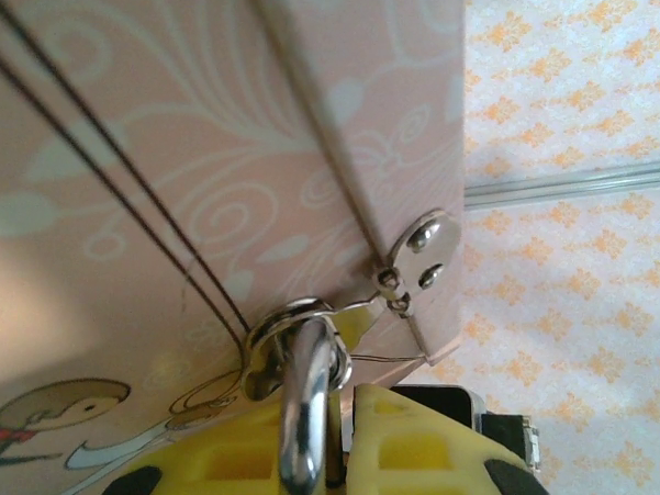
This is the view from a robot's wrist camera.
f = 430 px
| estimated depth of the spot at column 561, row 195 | 83.1 cm |
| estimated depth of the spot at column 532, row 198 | 84.2 cm |
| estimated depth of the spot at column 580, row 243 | 78.9 cm |
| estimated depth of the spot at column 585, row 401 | 67.1 cm |
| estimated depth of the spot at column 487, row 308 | 77.9 cm |
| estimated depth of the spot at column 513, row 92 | 66.7 cm |
